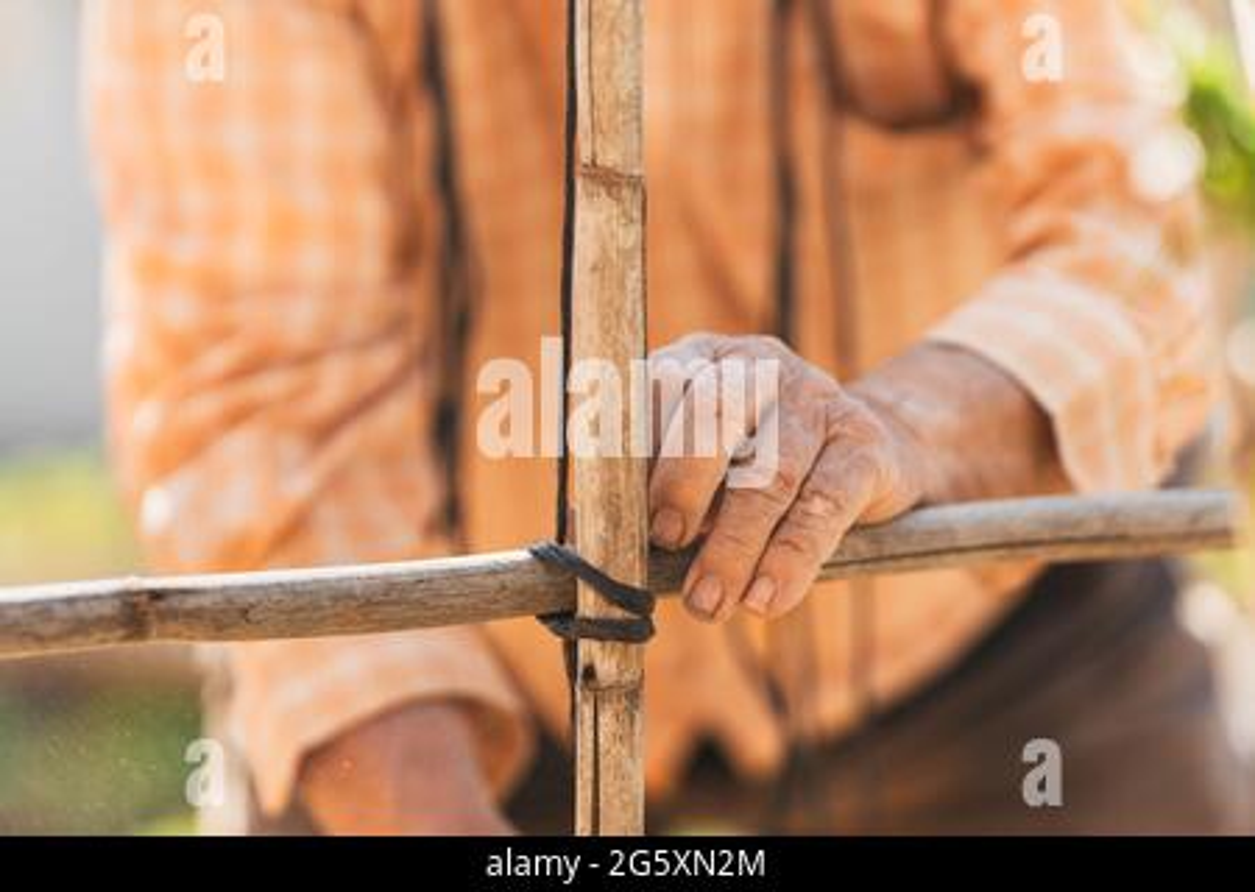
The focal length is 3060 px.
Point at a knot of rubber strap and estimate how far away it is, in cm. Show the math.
Pixel: (609, 592)
Edges: (528, 550), (648, 639)
Size in pixels = sqrt((648 - 528)**2 + (639 - 550)**2) = 149 px
Actual size ~ 5.2 cm
Depth = focal length * actual size / size in pixels = 3060 * 5.2 / 149 = 106.8 cm
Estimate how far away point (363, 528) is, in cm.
133.3
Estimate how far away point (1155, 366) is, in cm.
134.0
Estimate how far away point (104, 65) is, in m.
1.375
